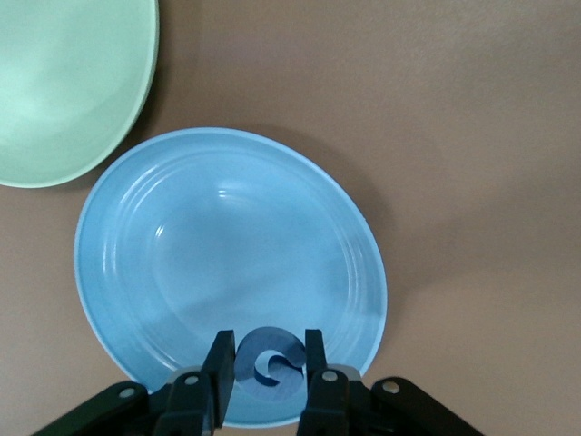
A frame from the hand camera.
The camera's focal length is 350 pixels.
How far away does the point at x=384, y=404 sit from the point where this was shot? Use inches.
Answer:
about 4.0 in
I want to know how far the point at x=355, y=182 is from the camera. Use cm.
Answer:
about 20.9 cm
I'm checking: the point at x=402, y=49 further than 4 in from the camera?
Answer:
yes
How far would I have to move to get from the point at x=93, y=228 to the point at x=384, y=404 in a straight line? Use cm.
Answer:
about 20.3 cm
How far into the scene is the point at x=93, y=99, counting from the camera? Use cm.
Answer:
about 21.9 cm
